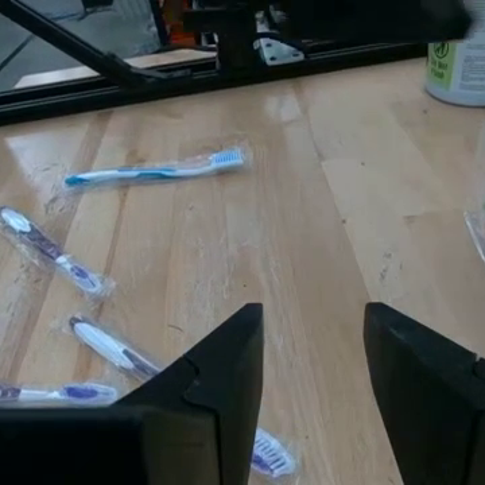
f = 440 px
[INFO] forward distance from the fingertips along the approach axis to the toothbrush at column 274, row 464: 6.3 cm.
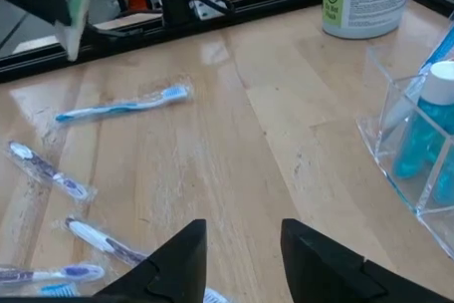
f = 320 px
[INFO] forward distance from the fingertips along the approach axis to the toothbrush at column 174, row 94: 32.7 cm.
